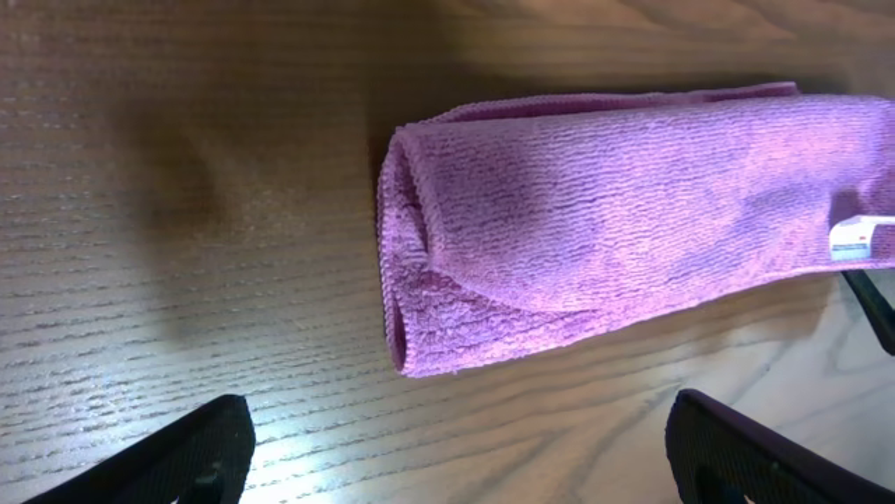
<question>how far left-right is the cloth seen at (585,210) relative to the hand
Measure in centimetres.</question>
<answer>Right by 4.5 cm</answer>
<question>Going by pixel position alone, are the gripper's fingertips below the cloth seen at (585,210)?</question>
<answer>Yes</answer>
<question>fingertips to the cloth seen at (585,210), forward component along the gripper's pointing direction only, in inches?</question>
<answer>Around 2.7 in</answer>
